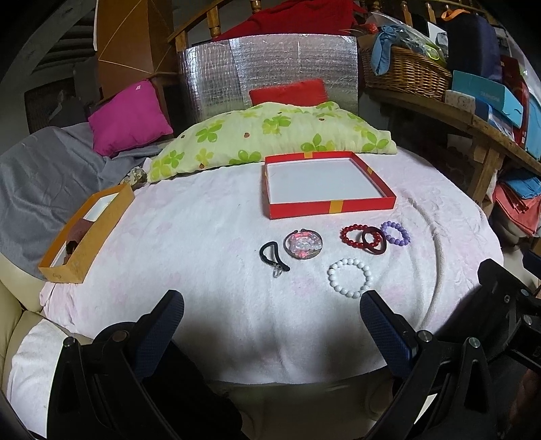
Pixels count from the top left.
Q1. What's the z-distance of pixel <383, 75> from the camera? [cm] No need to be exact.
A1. 60 centimetres.

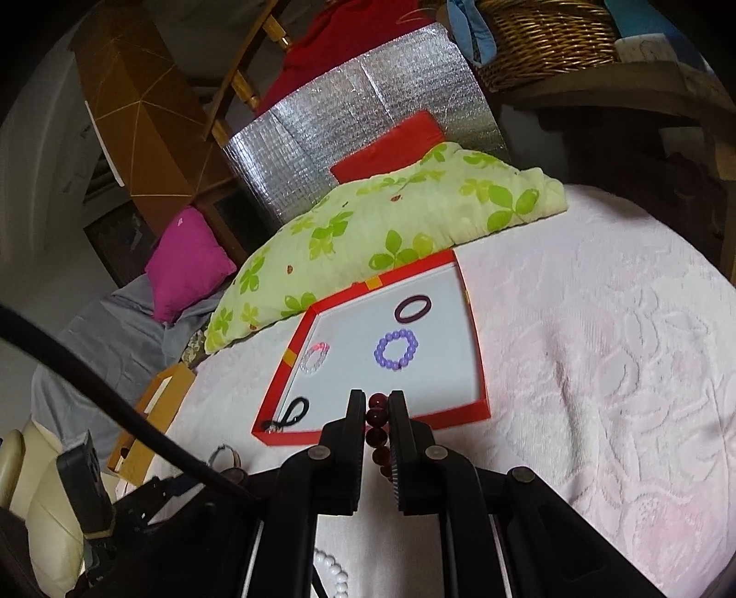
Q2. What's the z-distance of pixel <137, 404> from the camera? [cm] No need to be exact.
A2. 61 centimetres.

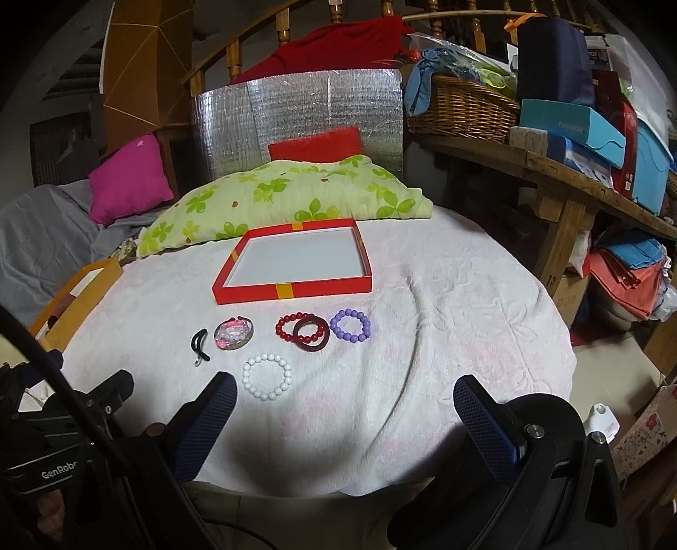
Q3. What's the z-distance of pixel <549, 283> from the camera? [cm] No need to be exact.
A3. 58 centimetres.

